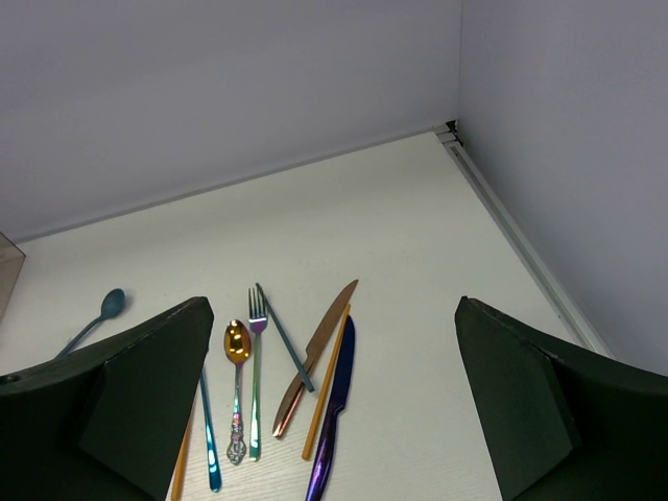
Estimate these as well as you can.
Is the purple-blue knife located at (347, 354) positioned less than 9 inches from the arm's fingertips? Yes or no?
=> no
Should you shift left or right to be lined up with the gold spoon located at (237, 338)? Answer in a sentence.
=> The gold spoon located at (237, 338) is positioned to the gripper's left.
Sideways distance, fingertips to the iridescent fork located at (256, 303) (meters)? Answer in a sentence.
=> The left/right displacement of the iridescent fork located at (256, 303) relative to the tool tip is 0.100 meters left.
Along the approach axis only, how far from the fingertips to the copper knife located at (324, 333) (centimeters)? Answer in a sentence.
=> The remaining forward travel before the fingers are even with the copper knife located at (324, 333) is 16.7 centimeters.
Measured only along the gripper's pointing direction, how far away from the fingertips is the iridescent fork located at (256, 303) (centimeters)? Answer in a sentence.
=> The axial distance from the jaws to the iridescent fork located at (256, 303) is 22.2 centimeters.
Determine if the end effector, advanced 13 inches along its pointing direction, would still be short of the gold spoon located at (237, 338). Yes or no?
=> no
